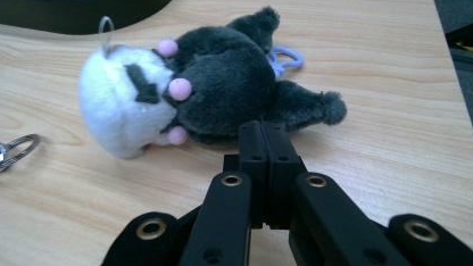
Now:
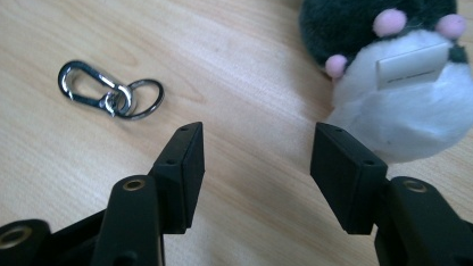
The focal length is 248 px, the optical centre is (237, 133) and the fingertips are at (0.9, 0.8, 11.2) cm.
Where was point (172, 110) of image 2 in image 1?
[49, 157]
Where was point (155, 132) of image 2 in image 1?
[29, 179]
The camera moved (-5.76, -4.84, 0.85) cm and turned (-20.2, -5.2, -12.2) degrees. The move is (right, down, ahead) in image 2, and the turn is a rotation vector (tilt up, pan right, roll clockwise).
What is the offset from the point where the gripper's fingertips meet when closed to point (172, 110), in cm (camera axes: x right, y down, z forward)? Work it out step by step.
In image 1: (49, 157)
Lens distortion: small
With the camera's turn undone = (49, 157) rotated by (20.2, 5.2, 12.2) degrees = (82, 31)
Parallax in x = 82 - 172 = -90 px
Pixels from centre = 82 - 237 = -155 px
Depth = (focal length * move right - pixels from centre * move ahead) / parallax = (248 * (-5.76) - (-155) * 0.85) / (-90) = (-1428.48 - (-131.75)) / (-90) = -1296.73 / (-90) = 14.4 cm
Right of the camera = (x - centre x) * depth / focal length = (172 - 237) * 14.4 / 248 = -3.8 cm
Down from the camera = (y - centre y) * depth / focal length = (110 - 133) * 14.4 / 248 = -1.3 cm
From the fingertips = (right, down, depth) - fingertips = (-3.8, -1.3, 14.4) - (0.9, 0.8, 11.2) = (-4.7, -2.1, 3.2) cm
Between the fingers? no
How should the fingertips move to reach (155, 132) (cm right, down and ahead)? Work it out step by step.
In image 1: (29, 179)
Lens distortion: small
With the camera's turn undone = (29, 179) rotated by (20.2, 5.2, 12.2) degrees = (64, 50)
Parallax in x = 64 - 155 = -91 px
Pixels from centre = 64 - 237 = -173 px
Depth = (focal length * move right - pixels from centre * move ahead) / parallax = (248 * (-5.76) - (-173) * 0.85) / (-91) = (-1428.48 - (-147.05)) / (-91) = -1281.43 / (-91) = 14.1 cm
Right of the camera = (x - centre x) * depth / focal length = (155 - 237) * 14.1 / 248 = -4.7 cm
Down from the camera = (y - centre y) * depth / focal length = (132 - 133) * 14.1 / 248 = -0.1 cm
From the fingertips = (right, down, depth) - fingertips = (-4.7, -0.1, 14.1) - (0.9, 0.8, 11.2) = (-5.6, -0.9, 2.9) cm
Between the fingers? no
